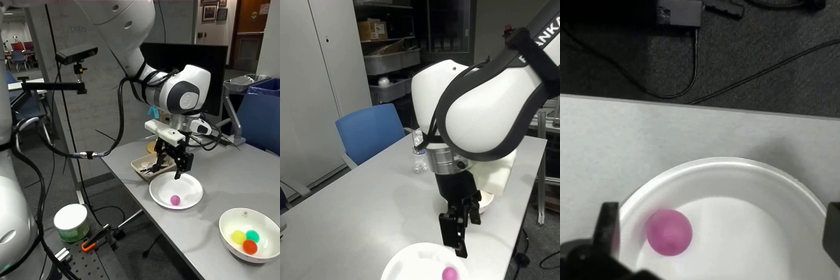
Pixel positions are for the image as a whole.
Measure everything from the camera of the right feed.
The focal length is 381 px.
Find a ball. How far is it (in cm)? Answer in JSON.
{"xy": [669, 232], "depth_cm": 31.8}
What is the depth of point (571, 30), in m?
1.05
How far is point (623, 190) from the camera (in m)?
0.34
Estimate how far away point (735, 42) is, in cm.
108.6
